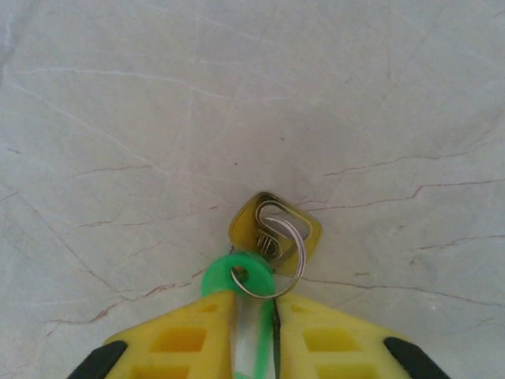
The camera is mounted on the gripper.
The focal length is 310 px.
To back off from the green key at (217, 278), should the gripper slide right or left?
right
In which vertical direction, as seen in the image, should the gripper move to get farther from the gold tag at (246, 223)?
down
